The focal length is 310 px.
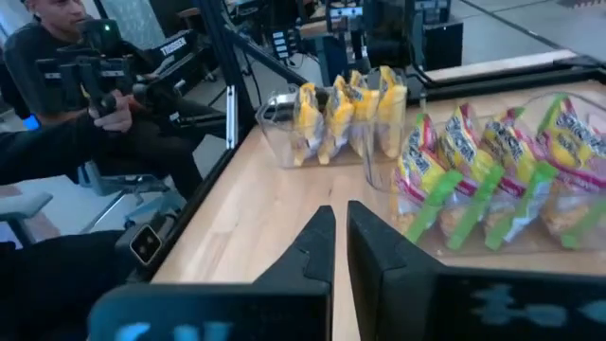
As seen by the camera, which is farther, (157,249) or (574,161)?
(157,249)

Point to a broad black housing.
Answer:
[283,308]

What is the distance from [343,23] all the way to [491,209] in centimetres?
33.5

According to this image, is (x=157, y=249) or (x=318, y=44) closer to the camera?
(x=157, y=249)

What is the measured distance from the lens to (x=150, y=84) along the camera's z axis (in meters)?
0.79

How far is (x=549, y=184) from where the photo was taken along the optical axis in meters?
0.28

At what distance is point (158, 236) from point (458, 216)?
396 millimetres

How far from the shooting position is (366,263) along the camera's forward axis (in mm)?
77

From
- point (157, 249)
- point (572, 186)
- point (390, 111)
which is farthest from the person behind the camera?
point (390, 111)

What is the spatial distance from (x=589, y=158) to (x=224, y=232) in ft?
1.43

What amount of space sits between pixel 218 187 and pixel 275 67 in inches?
11.52

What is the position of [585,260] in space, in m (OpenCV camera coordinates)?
(0.276, 0.086, 0.298)

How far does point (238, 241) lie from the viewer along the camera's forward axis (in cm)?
43.7

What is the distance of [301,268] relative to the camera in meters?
0.06

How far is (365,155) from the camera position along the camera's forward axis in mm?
524

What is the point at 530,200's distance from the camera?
0.29 meters

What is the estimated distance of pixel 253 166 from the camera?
23.94 inches

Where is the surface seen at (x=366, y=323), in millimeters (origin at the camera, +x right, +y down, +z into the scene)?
(16, 39, 78)
